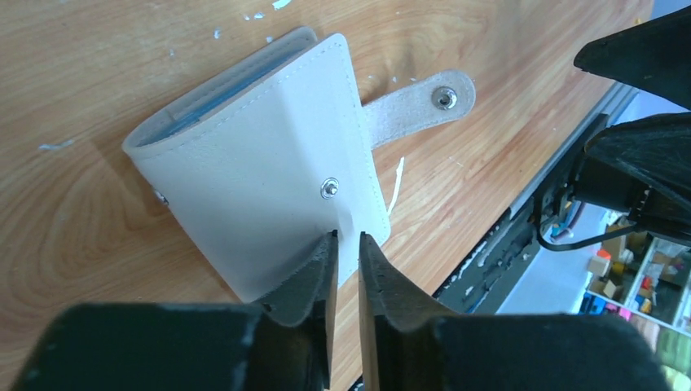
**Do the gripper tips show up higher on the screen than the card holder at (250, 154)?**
no

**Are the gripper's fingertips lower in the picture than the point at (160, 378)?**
no

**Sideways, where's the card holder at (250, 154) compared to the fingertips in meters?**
left 0.029 m

